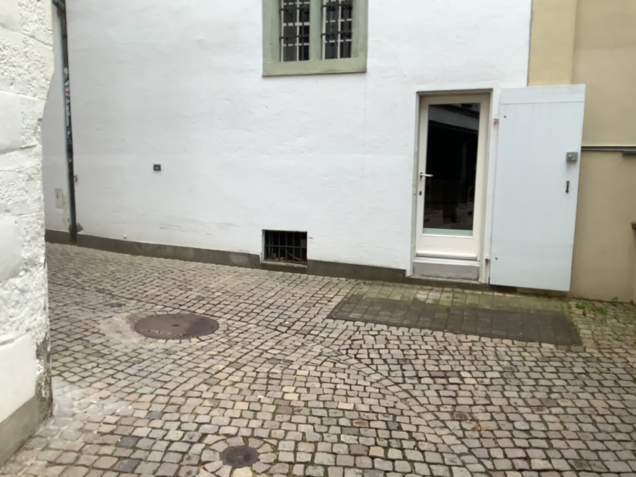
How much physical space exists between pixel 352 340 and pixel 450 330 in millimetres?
941

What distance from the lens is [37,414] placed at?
281 cm

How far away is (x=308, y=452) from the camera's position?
2.73 meters

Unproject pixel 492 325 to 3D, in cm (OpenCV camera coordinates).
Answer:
(168, 81, 491)

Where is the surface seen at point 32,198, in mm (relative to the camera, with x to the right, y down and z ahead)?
(-1454, -207, 2721)

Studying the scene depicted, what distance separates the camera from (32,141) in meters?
2.68

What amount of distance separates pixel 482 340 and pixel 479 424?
1.51 m

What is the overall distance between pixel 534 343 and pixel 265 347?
2248mm

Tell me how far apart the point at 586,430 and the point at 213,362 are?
246 centimetres

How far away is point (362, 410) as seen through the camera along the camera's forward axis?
3234 millimetres

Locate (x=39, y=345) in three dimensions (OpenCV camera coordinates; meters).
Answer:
(-1.49, 0.58, 2.87)

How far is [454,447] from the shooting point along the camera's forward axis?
283 cm

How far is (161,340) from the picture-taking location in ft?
13.9

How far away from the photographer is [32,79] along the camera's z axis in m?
2.63

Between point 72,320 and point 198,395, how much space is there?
6.00 ft

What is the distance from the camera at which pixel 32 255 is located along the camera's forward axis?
8.98 feet

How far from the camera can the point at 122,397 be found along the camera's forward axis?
10.5 ft
